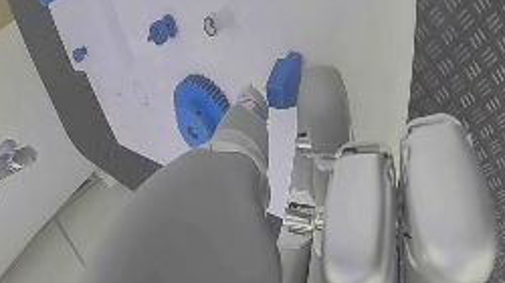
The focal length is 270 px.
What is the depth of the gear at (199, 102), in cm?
20.1
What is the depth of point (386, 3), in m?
0.099
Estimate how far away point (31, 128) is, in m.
1.142
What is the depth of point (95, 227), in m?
1.218
